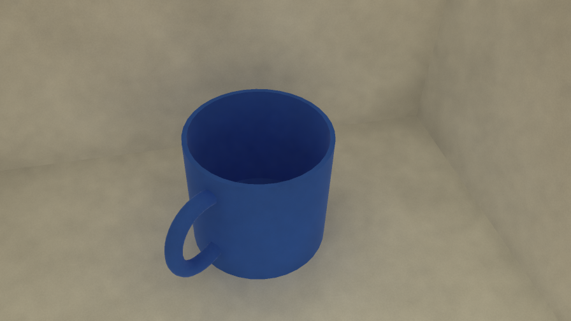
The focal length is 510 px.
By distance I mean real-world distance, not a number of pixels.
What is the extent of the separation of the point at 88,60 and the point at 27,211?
0.380 ft

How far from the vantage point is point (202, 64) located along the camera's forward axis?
0.372 m

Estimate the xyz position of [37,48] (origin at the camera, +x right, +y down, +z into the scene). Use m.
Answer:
(-0.162, -0.073, 0.335)

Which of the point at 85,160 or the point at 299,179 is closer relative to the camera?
the point at 299,179

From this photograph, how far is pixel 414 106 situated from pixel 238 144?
176mm

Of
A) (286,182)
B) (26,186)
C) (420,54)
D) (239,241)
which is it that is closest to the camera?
(286,182)

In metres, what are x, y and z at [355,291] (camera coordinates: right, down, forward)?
(0.044, 0.083, 0.324)

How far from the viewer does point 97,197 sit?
375mm

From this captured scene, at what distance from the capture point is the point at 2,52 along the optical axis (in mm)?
331

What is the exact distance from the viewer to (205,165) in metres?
0.350

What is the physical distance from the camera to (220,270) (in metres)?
0.333

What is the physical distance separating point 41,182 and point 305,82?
0.214 m

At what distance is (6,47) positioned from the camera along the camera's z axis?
0.330 meters

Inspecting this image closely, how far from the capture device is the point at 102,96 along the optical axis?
0.371 m

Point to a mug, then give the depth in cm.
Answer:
(253, 213), 28.5 cm

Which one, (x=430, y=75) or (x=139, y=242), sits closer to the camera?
(x=139, y=242)

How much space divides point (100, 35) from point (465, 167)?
28.0 cm

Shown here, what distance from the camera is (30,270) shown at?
0.328m
